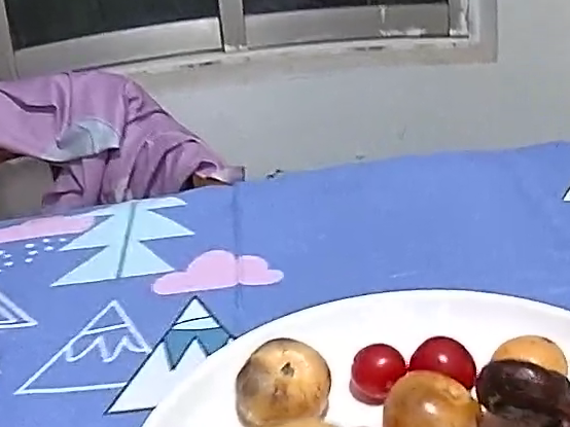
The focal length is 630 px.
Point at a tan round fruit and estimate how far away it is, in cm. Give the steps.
Pixel: (283, 381)
Edges: (235, 385), (330, 374)
Size in the image = sqrt((330 - 235)^2 + (385 - 374)^2) = 96 px
True size ≈ 4.3 cm
Depth = focal length * true size / size in the image = 630 * 4.3 / 96 = 28.2 cm
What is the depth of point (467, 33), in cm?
132.3
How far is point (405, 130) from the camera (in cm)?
134.6
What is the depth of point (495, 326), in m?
0.31
